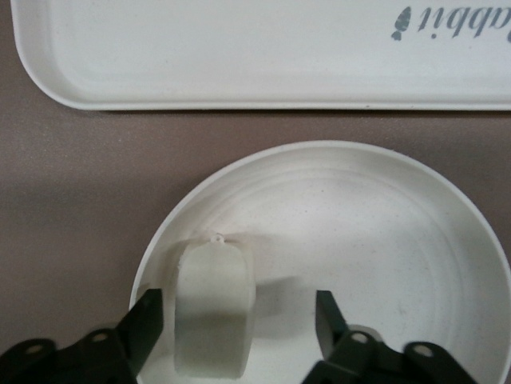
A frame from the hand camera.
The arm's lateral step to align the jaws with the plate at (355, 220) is 6 centimetres to the right.
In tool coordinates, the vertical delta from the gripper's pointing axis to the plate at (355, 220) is 5 centimetres up.
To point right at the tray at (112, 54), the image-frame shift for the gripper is up.
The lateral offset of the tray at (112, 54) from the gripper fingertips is 6 centimetres to the left.
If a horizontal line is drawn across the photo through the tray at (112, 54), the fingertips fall below it.
